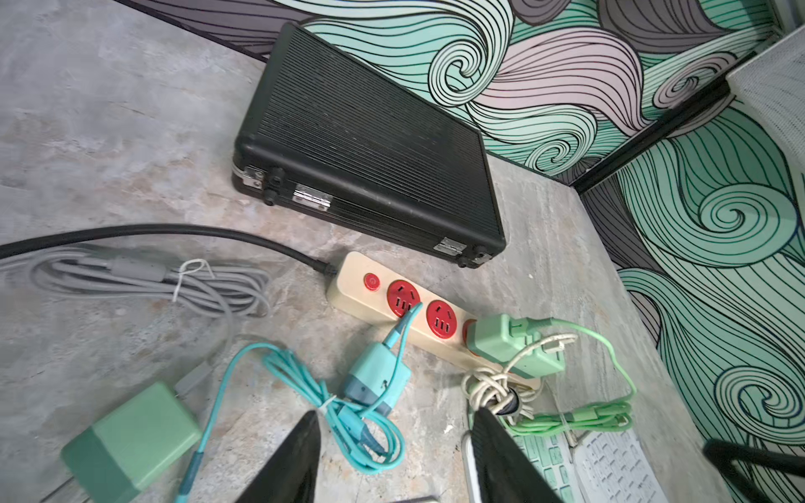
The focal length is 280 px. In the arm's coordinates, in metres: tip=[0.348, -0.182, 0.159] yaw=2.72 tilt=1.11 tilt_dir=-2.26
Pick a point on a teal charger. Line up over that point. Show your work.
Teal charger: pixel (376, 379)
Where the gripper would land: (301, 437)
Offset right in the image ≈ 0.046 m
Offset up in the image ≈ 0.036 m
Image right, in the arm's axes = (cos(yaw), sin(yaw)) = (cos(2.72), sin(2.72)) = (-0.912, 0.409)
Image up, in the arm's axes = (-sin(yaw), cos(yaw)) = (-0.409, -0.912)
Move = offset right × image right + offset up × image up = 0.046 × (-0.912, 0.409) + 0.036 × (-0.409, -0.912) = (-0.057, -0.014) m
Target = tip + move = (0.348, -0.182) + (-0.057, -0.014) = (0.291, -0.196) m
Length of the move = √((-0.057)² + (-0.014)²) = 0.059 m
Lined up already (within 0.02 m)? 0.059 ≥ 0.02, so no
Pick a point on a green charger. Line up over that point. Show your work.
Green charger: pixel (501, 345)
Where the gripper would land: (301, 437)
Offset right in the image ≈ 0.148 m
Offset up in the image ≈ 0.064 m
Image right, in the arm's axes = (cos(yaw), sin(yaw)) = (cos(2.72), sin(2.72)) = (-0.912, 0.409)
Image up, in the arm's axes = (-sin(yaw), cos(yaw)) = (-0.409, -0.912)
Move = offset right × image right + offset up × image up = 0.148 × (-0.912, 0.409) + 0.064 × (-0.409, -0.912) = (-0.161, 0.002) m
Target = tip + move = (0.348, -0.182) + (-0.161, 0.002) = (0.187, -0.180) m
Length of the move = √((-0.161)² + 0.002²) = 0.161 m
Lined up already (within 0.02 m)? 0.161 ≥ 0.02, so no
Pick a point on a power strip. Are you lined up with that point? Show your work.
Power strip: pixel (353, 283)
Where the gripper would land: (301, 437)
Offset right in the image ≈ 0.020 m
Offset up in the image ≈ 0.109 m
Image right, in the arm's axes = (cos(yaw), sin(yaw)) = (cos(2.72), sin(2.72)) = (-0.912, 0.409)
Image up, in the arm's axes = (-sin(yaw), cos(yaw)) = (-0.409, -0.912)
Move = offset right × image right + offset up × image up = 0.020 × (-0.912, 0.409) + 0.109 × (-0.409, -0.912) = (-0.063, -0.091) m
Target = tip + move = (0.348, -0.182) + (-0.063, -0.091) = (0.285, -0.273) m
Length of the move = √((-0.063)² + (-0.091)²) = 0.111 m
Lined up (within 0.02 m)? 0.111 ≥ 0.02, so no
